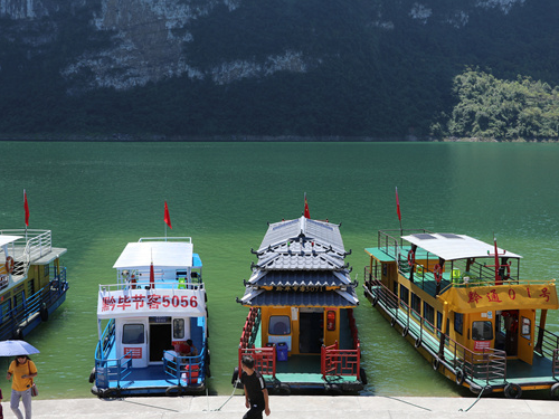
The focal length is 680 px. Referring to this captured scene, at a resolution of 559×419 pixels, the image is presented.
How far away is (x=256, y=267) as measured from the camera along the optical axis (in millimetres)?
21201

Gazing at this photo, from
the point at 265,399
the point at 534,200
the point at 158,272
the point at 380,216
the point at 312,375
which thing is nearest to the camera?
the point at 265,399

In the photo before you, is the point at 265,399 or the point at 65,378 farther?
the point at 65,378

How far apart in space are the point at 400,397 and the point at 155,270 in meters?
10.6

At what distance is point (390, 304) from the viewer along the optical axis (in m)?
28.2

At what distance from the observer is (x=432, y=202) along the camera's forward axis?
70.3m

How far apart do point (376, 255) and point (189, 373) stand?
1266 centimetres

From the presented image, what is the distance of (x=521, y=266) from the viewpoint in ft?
129

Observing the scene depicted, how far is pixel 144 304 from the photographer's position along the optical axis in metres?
20.4

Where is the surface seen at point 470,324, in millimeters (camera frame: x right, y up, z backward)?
(5840, -3528, -20418)

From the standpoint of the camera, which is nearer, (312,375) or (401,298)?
(312,375)

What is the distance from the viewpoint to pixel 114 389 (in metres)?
18.9

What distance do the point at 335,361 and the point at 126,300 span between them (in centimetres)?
657

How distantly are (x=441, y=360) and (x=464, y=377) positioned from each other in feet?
4.95

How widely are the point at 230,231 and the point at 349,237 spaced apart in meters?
9.04

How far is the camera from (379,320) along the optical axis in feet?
93.4

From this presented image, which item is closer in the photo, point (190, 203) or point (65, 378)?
point (65, 378)

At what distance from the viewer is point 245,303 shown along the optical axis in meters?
20.5

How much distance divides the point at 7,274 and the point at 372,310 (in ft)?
50.0

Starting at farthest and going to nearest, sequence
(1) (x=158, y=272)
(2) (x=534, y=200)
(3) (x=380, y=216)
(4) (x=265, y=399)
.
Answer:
(2) (x=534, y=200), (3) (x=380, y=216), (1) (x=158, y=272), (4) (x=265, y=399)

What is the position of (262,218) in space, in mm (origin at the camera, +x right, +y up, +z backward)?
(-1470, -774, -57638)

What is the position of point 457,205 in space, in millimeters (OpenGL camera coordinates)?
(18392, 456, -69157)

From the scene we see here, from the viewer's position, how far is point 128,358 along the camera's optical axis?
20636 millimetres
